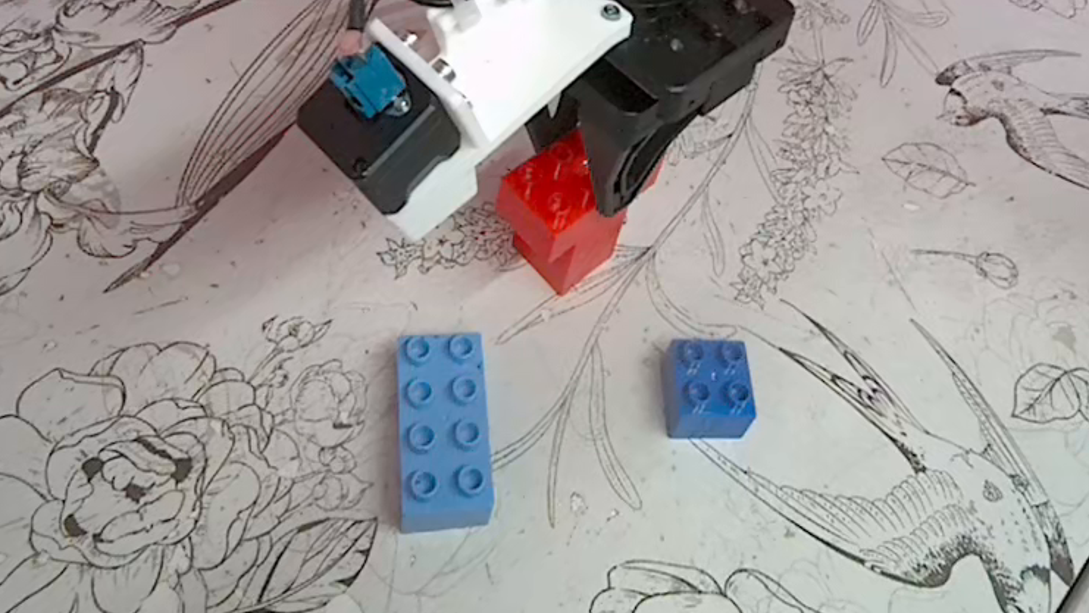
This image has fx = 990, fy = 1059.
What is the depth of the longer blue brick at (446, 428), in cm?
33.5
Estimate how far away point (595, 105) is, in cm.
32.1
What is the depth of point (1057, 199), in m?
0.519
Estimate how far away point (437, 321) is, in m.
0.401
